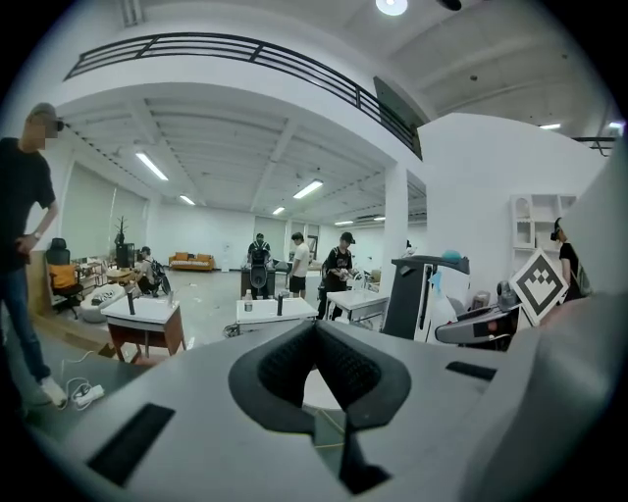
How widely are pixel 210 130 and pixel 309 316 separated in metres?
3.033

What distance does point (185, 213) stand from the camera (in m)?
4.986

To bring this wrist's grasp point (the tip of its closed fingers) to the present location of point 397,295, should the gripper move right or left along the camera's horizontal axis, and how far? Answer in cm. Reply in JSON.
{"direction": "right", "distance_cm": 83.4}

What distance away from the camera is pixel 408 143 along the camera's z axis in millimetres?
2579

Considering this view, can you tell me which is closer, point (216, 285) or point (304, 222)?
point (216, 285)

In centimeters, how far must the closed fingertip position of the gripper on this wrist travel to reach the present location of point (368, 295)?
206.3

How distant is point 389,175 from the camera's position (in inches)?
84.89

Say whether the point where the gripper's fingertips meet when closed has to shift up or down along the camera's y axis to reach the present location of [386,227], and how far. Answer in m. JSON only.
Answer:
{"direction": "up", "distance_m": 0.375}

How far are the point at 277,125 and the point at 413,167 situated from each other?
2436mm

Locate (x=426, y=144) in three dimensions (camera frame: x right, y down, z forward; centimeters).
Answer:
(238.3, -228.3, 239.8)

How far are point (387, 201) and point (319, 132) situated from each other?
1501 mm

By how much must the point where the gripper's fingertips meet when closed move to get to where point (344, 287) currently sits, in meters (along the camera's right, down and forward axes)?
(0.443, 0.574, 2.220)

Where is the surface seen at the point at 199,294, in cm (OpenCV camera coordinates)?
(-310.7, 121.3, 324.8)

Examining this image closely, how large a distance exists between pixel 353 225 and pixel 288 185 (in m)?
3.389

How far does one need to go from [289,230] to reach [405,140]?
205.47 inches

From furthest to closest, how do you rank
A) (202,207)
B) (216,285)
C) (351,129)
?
(202,207) → (216,285) → (351,129)

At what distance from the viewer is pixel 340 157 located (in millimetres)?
2541

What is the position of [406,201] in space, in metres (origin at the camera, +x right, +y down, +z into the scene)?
(1.408, -0.748, 2.068)

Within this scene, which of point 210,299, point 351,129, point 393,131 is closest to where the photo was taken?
point 351,129

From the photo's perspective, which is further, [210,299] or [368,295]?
[210,299]

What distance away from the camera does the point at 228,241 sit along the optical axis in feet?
19.166

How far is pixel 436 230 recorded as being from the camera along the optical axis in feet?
7.705

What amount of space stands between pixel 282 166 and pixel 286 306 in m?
2.923

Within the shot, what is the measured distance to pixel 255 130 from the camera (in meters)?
1.845

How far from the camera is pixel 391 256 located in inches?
78.52

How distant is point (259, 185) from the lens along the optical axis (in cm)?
373.6
